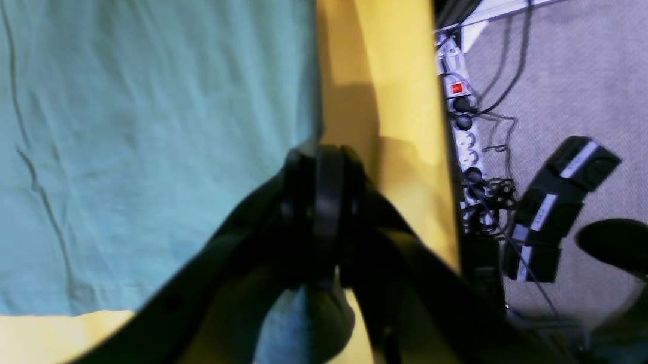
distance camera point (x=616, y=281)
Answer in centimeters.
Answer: About 82.6 cm from the camera.
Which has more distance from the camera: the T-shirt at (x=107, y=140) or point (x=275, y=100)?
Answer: My answer is the T-shirt at (x=107, y=140).
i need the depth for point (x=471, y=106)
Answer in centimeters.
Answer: Roughly 76.6 cm.
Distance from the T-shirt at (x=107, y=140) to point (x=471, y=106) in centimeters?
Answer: Around 76.1 cm.
